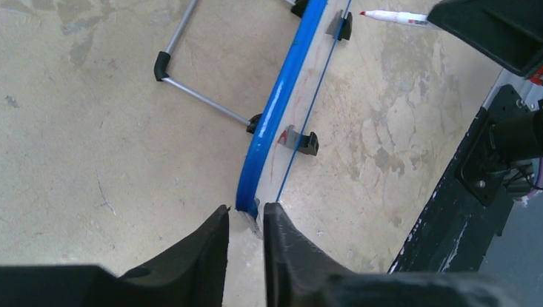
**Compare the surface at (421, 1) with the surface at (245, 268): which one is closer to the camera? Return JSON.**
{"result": "surface at (245, 268)"}

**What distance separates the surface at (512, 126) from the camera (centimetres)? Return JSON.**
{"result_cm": 42.6}

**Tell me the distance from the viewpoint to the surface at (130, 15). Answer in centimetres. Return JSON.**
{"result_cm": 28.4}

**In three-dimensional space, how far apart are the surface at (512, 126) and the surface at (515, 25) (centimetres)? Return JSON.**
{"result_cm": 26.7}

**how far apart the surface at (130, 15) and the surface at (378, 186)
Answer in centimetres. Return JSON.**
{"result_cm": 31.2}

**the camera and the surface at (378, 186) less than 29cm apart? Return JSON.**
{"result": false}

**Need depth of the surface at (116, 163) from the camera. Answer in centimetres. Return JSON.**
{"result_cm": 26.1}

